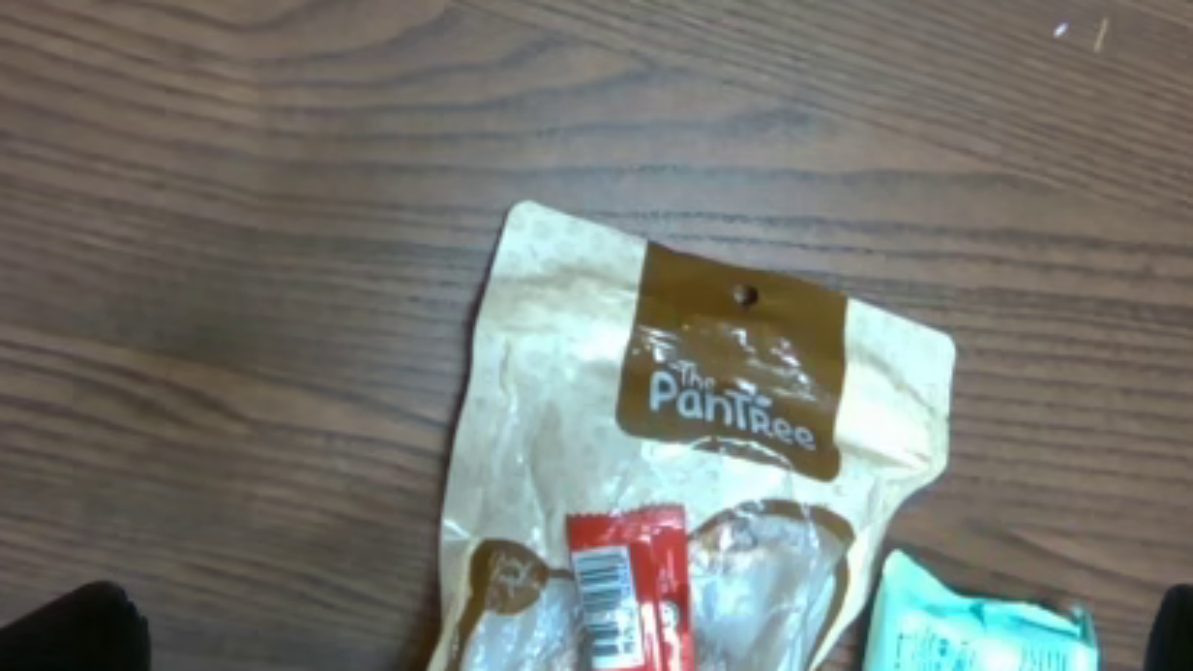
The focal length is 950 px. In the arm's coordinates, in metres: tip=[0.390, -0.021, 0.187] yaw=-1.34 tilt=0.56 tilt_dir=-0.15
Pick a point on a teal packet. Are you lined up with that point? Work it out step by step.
Teal packet: at (982, 666)
Where the gripper would land: (486, 461)
Error right in the picture: about 0.028 m
Error up in the picture: about 0.001 m
Picture right, in the arm's axes = (cos(yaw), sin(yaw)) = (cos(-1.34), sin(-1.34)) = (0.229, -0.973)
Picture up, in the arm's axes = (-sin(yaw), cos(yaw)) = (0.973, 0.229)
Move = error right * picture right + error up * picture up = 0.028 * (0.229, -0.973) + 0.001 * (0.973, 0.229) = (0.007, -0.027) m
Target = tip + move = (0.390, -0.021) + (0.007, -0.027) = (0.397, -0.048) m
Distance to move = sqrt(0.007^2 + (-0.027)^2) = 0.028 m
Lined up (within 0.02 m)? 0.028 >= 0.02, so no
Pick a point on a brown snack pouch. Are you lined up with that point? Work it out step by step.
Brown snack pouch: at (692, 384)
Where the gripper would land: (486, 461)
Error right in the picture: about 0.058 m
Error up in the picture: about 0.022 m
Picture right, in the arm's axes = (cos(yaw), sin(yaw)) = (cos(-1.34), sin(-1.34)) = (0.229, -0.973)
Picture up, in the arm's axes = (-sin(yaw), cos(yaw)) = (0.973, 0.229)
Move = error right * picture right + error up * picture up = 0.058 * (0.229, -0.973) + 0.022 * (0.973, 0.229) = (0.035, -0.051) m
Target = tip + move = (0.390, -0.021) + (0.035, -0.051) = (0.425, -0.072) m
Distance to move = sqrt(0.035^2 + (-0.051)^2) = 0.062 m
Lined up (within 0.02 m)? 0.062 >= 0.02, so no
